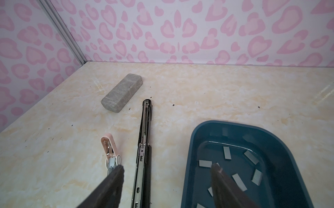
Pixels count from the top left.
> How far do I shift left or right to line up with the dark blue tray @ 235,125?
a) right by 5.6 inches b) left by 5.6 inches
a
> Looking down the gripper's axis, how far ahead of the tips is the dark blue tray @ 235,125?
a) 9.3 inches b) 5.2 inches
b
